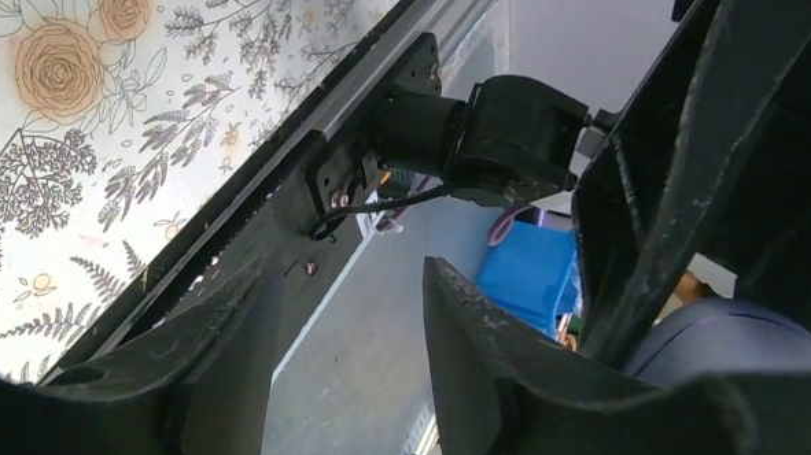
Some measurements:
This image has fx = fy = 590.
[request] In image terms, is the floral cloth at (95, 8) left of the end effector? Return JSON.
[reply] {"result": true}
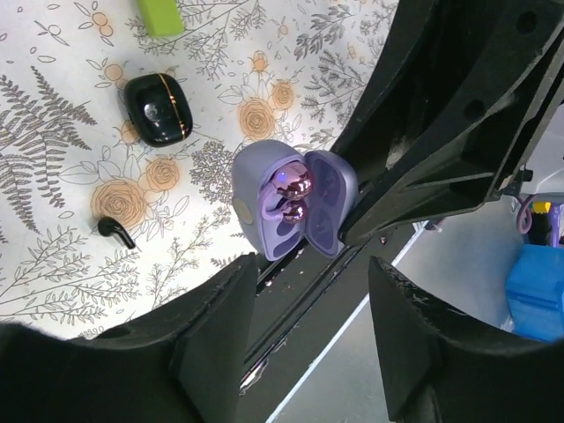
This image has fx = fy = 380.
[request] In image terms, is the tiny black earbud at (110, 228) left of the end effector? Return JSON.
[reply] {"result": true}
